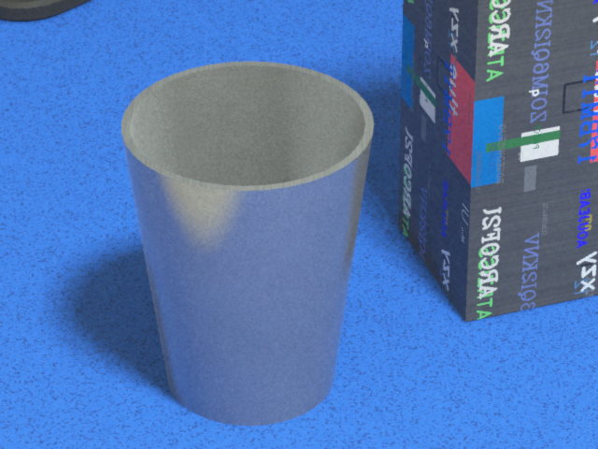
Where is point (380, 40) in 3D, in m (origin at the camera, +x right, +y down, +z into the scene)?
(0.036, -0.082, 1.168)

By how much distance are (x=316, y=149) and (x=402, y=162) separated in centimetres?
8.9

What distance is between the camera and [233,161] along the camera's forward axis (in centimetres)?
94.9

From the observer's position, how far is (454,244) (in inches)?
38.57

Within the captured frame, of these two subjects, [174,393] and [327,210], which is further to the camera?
[174,393]

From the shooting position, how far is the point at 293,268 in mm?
889

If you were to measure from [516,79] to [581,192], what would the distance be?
6.1cm

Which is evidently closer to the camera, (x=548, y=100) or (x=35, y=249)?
(x=548, y=100)

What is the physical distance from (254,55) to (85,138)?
3.92 inches

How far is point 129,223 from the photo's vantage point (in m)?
1.043

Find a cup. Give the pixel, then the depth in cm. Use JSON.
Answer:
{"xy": [249, 246], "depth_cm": 87.8}

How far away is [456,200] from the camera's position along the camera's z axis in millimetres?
969

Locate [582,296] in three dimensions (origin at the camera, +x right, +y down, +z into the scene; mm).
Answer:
(108, 28, 997)

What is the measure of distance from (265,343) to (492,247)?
109 millimetres

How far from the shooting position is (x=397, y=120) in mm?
1110

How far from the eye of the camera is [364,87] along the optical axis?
113.3 cm

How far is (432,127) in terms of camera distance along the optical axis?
980mm
